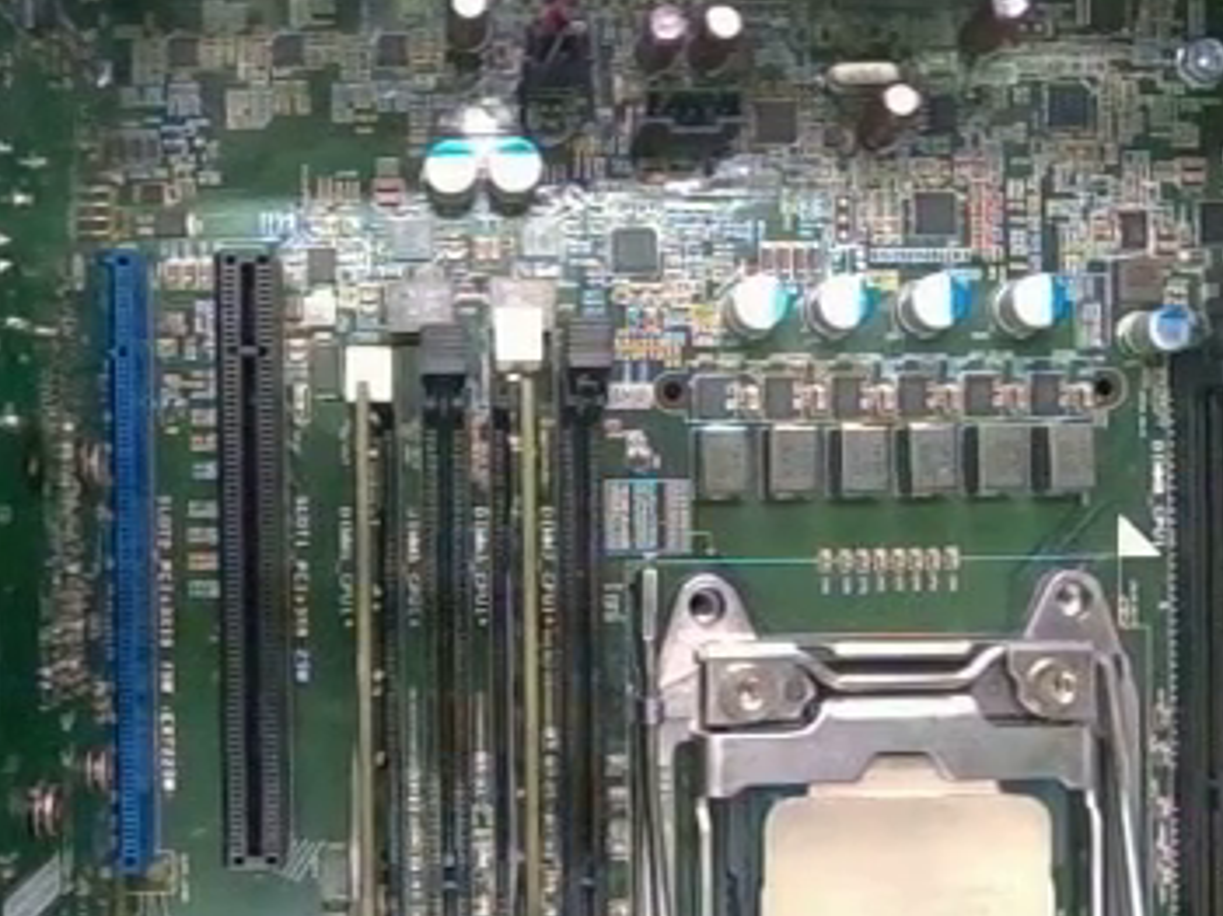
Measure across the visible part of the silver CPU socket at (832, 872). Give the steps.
Actual span ≈ 7.5 cm
Edge pixels: (640, 874), (1140, 870)
Span in pixels = √((1140 − 640)² + (874 − 870)²) = 500 px
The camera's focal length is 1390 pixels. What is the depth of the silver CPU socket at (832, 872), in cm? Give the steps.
Distance = focal length × actual span / span in pixels = 1390 × 7.5 / 500 = 20.9 cm
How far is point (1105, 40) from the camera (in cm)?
21.1
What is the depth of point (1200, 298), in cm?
21.1
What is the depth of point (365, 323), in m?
0.210
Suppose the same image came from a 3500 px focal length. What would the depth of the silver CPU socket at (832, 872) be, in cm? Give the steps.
Distance = focal length × actual span / span in pixels = 3500 × 7.5 / 500 = 52.5 cm
